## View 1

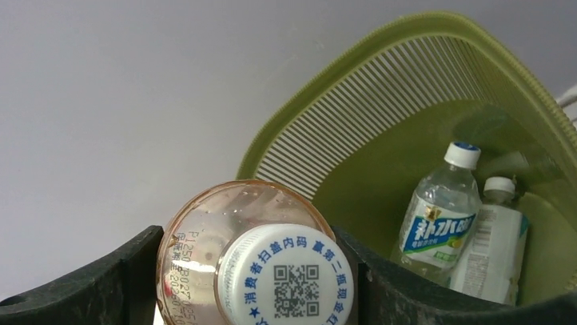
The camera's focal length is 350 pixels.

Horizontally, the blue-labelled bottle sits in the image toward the right.
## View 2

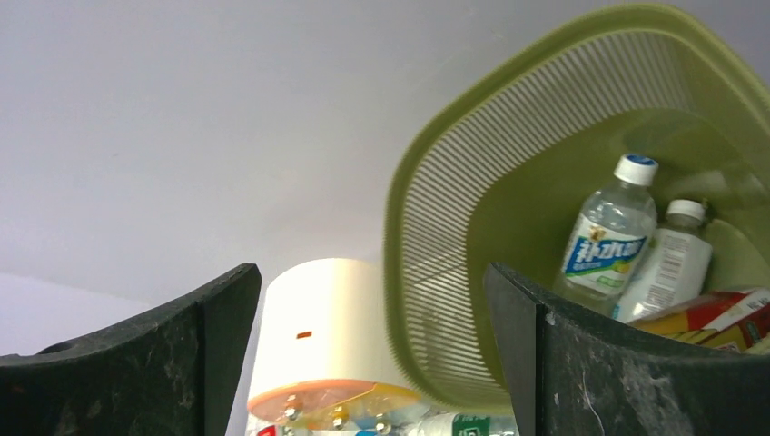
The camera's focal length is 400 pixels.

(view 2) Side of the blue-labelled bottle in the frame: right.
